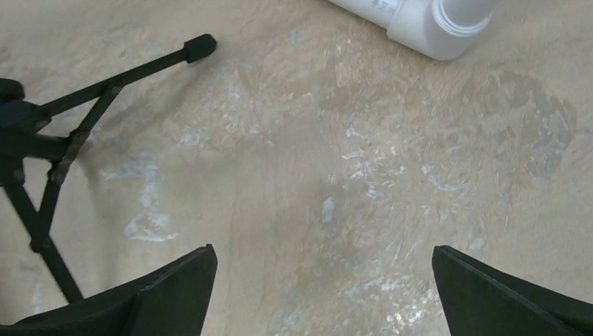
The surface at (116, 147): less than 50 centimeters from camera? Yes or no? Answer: yes
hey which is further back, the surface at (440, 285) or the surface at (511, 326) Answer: the surface at (440, 285)
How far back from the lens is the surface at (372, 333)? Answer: 23.1 centimeters
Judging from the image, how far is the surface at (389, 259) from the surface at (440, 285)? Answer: 10.2 centimeters
